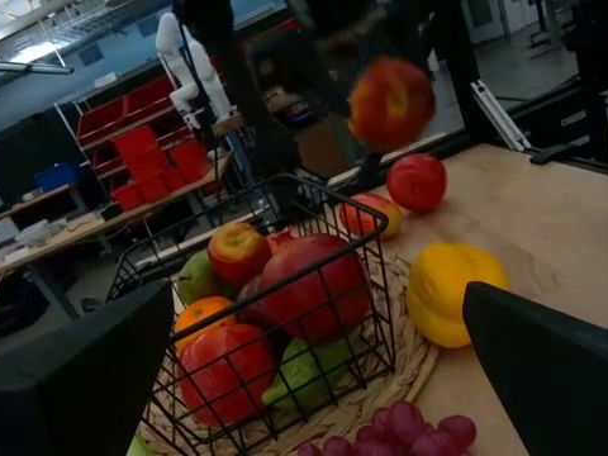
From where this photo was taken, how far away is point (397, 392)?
around 30.3 centimetres
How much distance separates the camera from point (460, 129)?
around 80.9 centimetres
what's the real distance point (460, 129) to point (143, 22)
around 474.5 centimetres
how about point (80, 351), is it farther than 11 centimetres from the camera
no
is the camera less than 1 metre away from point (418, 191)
yes
